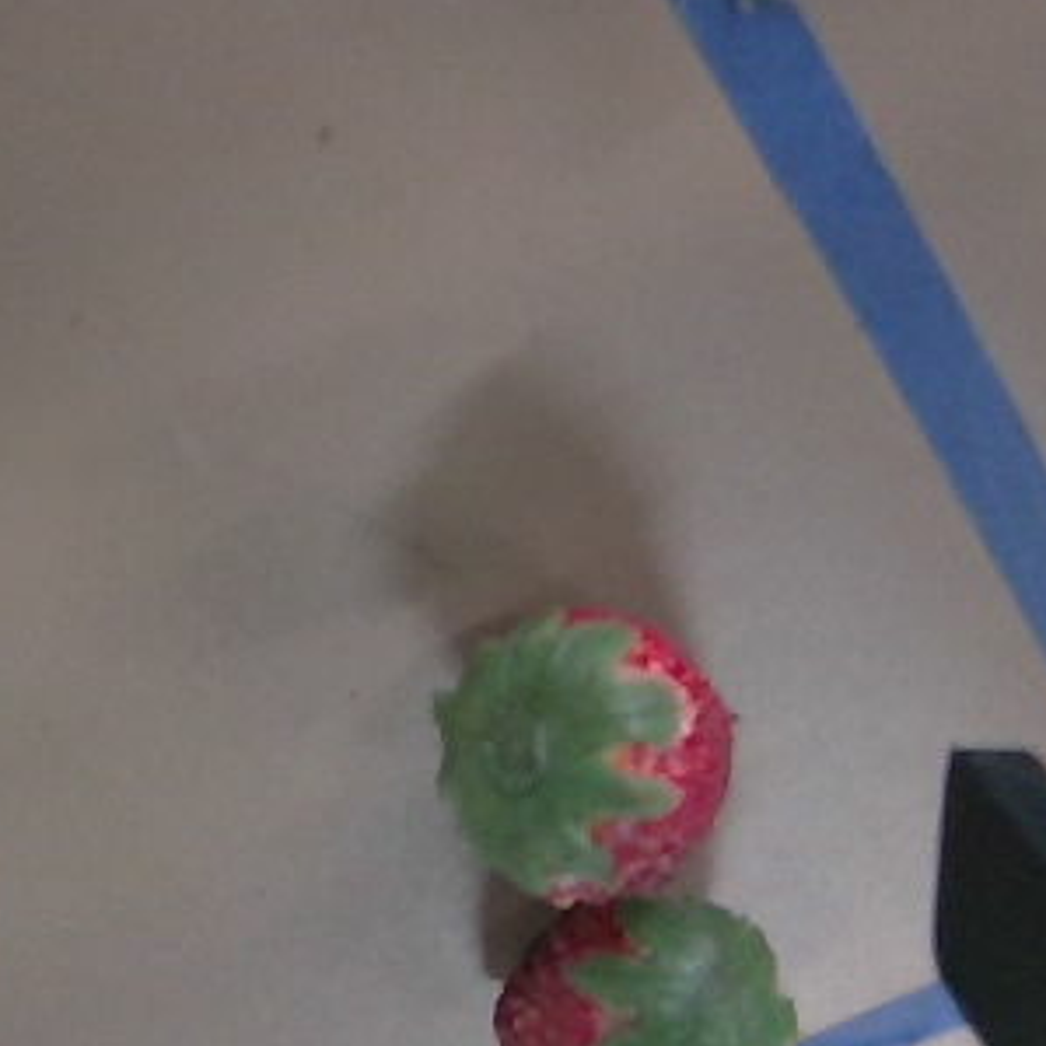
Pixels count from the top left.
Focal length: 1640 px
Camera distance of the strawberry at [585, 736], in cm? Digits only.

17

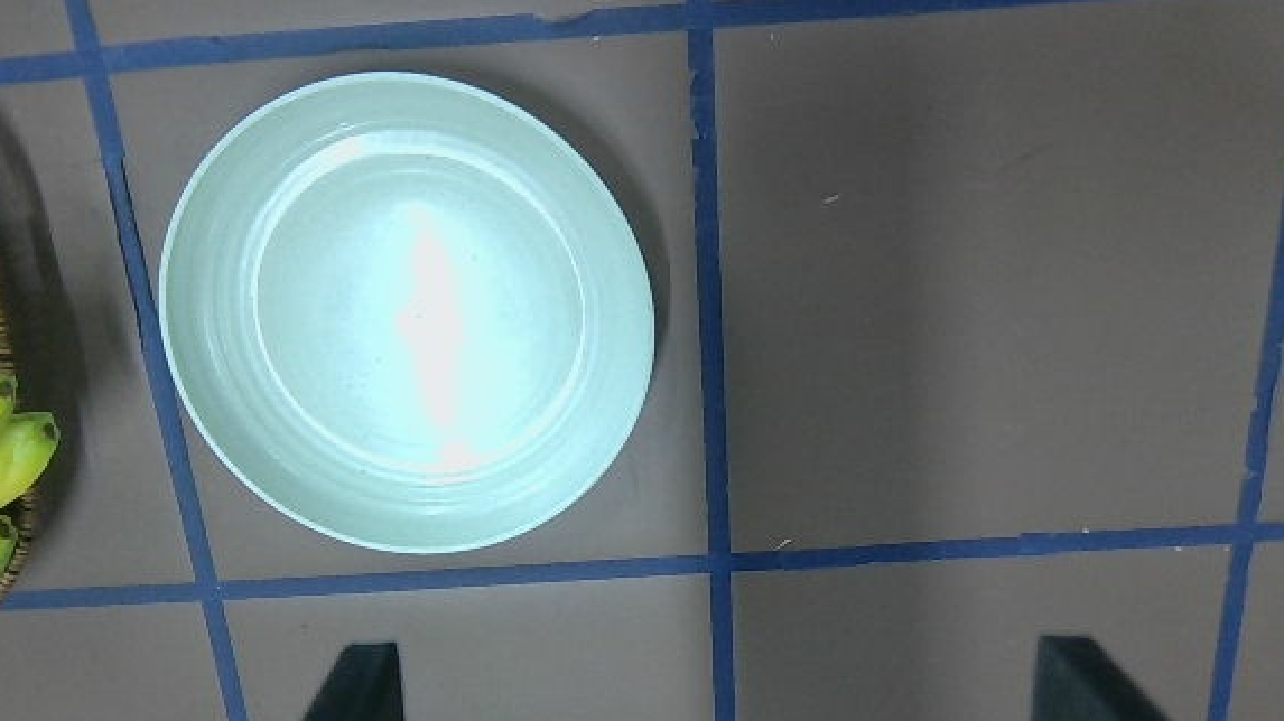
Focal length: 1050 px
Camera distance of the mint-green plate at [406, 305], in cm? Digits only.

43

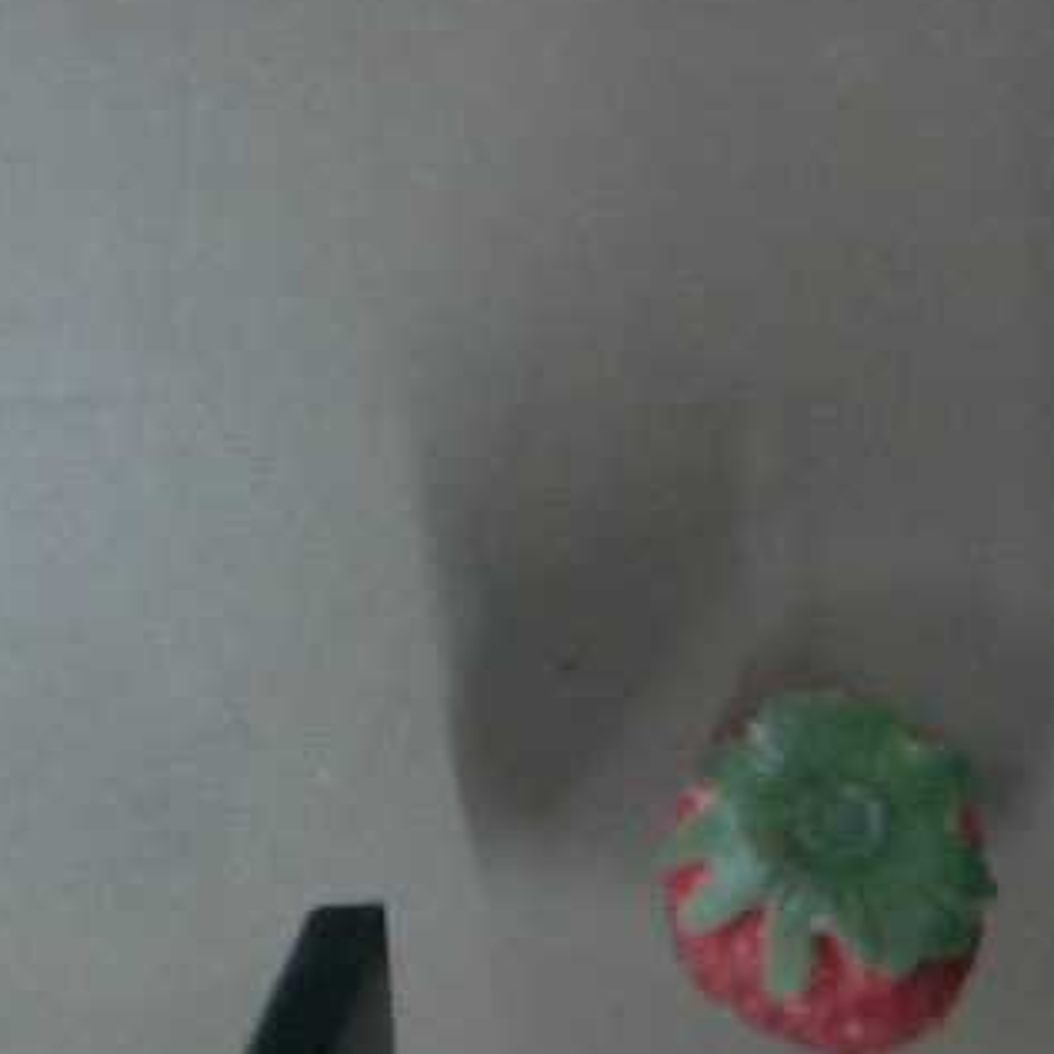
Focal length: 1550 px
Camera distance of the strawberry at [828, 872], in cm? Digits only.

14

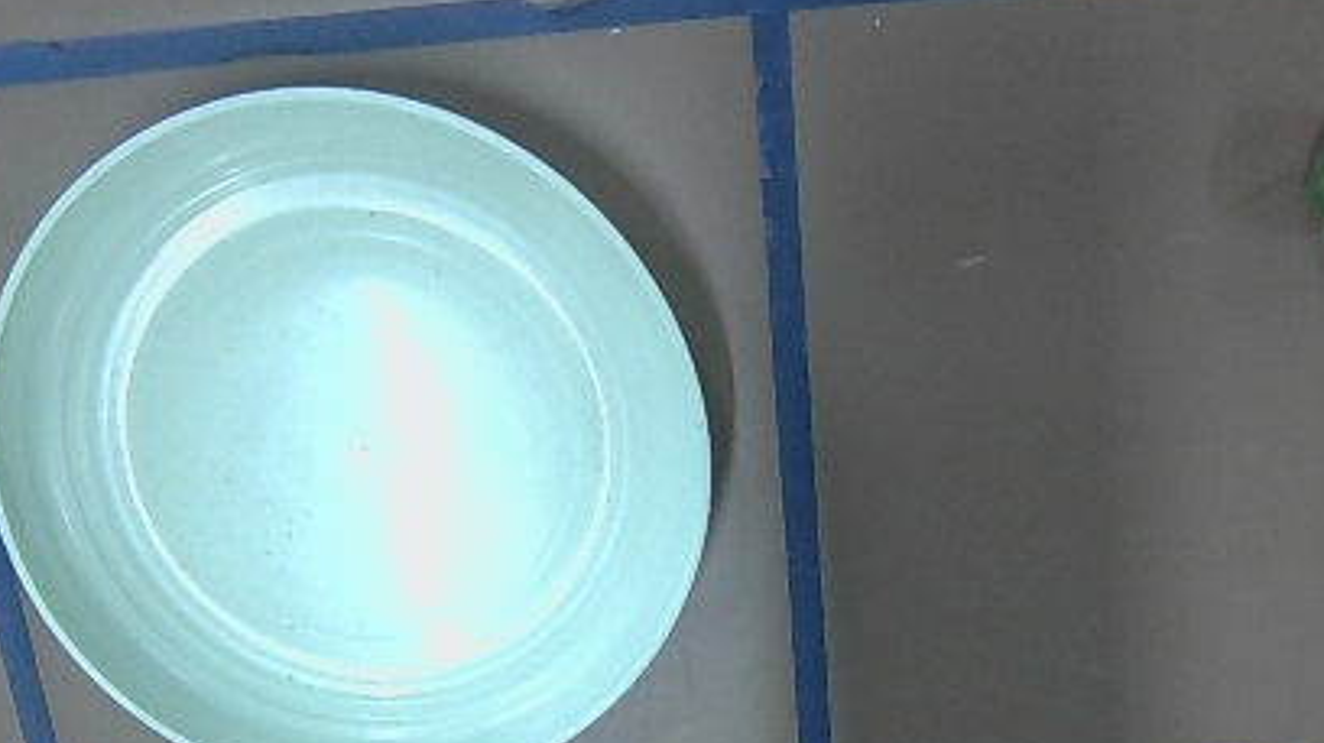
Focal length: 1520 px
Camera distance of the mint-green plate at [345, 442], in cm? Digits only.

43

